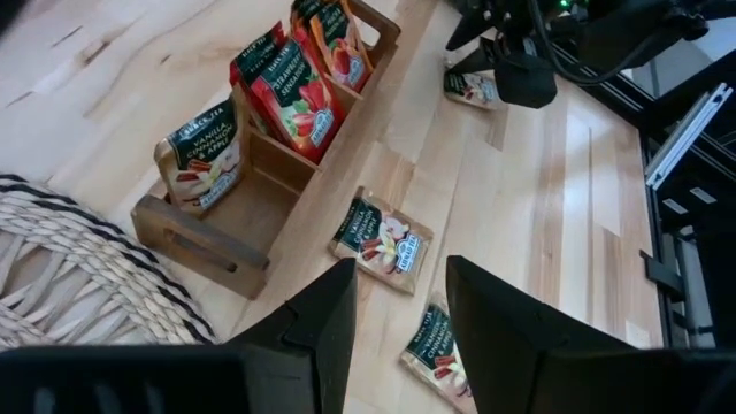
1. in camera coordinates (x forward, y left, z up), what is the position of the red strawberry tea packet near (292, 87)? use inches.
9.5, 2.0, 3.1
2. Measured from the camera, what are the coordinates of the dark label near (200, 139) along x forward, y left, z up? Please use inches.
7.4, 3.4, 1.4
